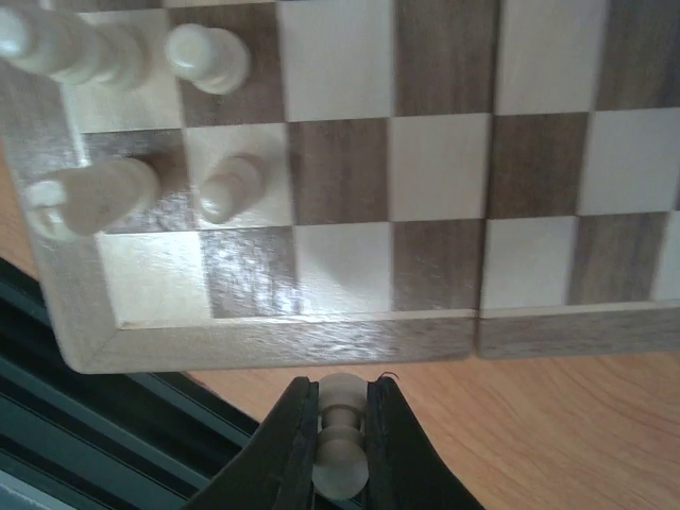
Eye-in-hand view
### Give me the direct distance from the black rail at (x=64, y=426) to the surface at (x=379, y=252). (in cm)
16.9

### Give me the direct distance from the surface at (x=236, y=320) to the surface at (x=391, y=64). (in cm)
9.3

### Give me the direct distance from the surface at (x=513, y=400) to the surface at (x=533, y=65). (in cm)
13.6

### Give me the direct distance from the surface at (x=597, y=270) to the surface at (x=435, y=252). (in cm)
5.4

### In this picture, how far from the camera is the black rail at (x=64, y=426) in cm?
18.8

### Tell me how far into the scene the surface at (x=597, y=270) sits, measured from the camera. (in cm)
13.4

### Which is nearer in depth, the surface at (x=236, y=320) or the surface at (x=513, y=400)?
surface at (x=236, y=320)

